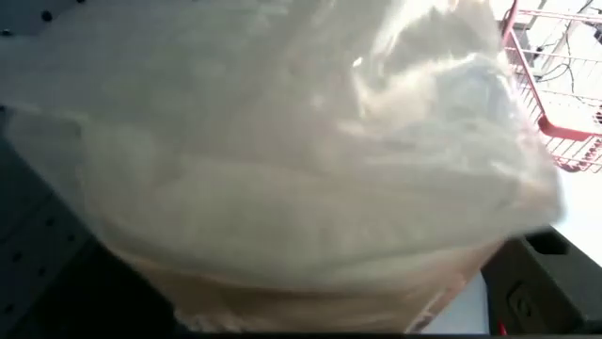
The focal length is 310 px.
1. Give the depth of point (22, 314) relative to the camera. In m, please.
0.204
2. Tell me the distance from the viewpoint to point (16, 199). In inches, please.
7.5
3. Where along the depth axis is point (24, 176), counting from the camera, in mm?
195
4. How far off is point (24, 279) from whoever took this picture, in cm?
20.3
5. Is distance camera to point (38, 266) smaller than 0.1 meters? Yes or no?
No.
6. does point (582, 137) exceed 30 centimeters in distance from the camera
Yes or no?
Yes.
